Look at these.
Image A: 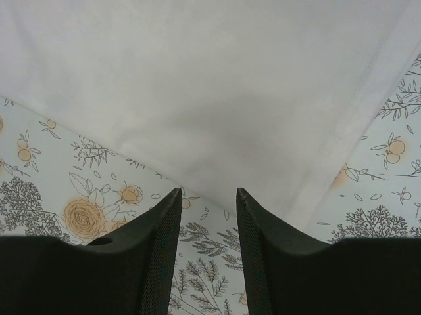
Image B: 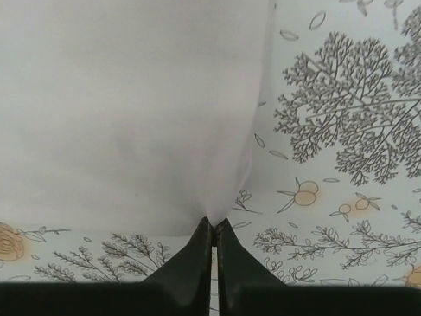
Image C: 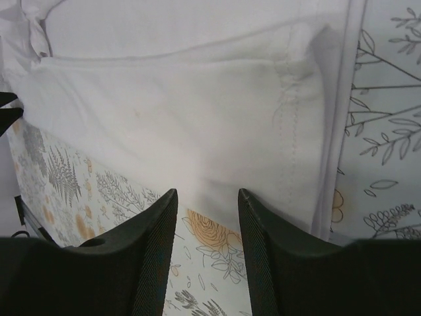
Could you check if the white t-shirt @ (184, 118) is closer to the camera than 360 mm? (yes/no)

yes

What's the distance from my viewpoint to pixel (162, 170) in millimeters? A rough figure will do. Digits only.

203

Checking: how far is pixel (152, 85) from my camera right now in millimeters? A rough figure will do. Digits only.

190

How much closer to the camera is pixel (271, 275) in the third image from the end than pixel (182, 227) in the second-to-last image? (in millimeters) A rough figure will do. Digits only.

124

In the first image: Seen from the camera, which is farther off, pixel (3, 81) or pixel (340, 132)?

pixel (3, 81)

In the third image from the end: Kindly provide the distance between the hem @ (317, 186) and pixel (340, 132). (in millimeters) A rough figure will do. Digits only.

42

